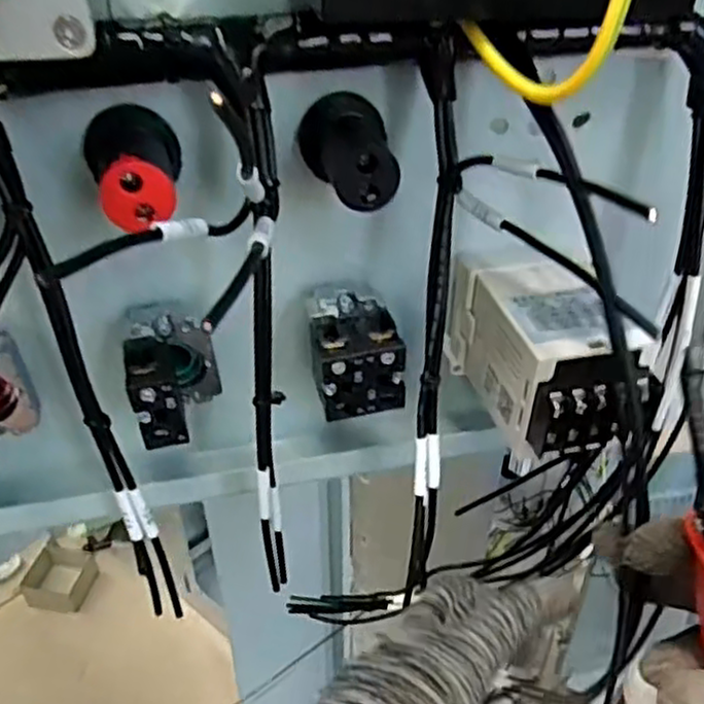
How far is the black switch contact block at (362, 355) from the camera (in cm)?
27.6
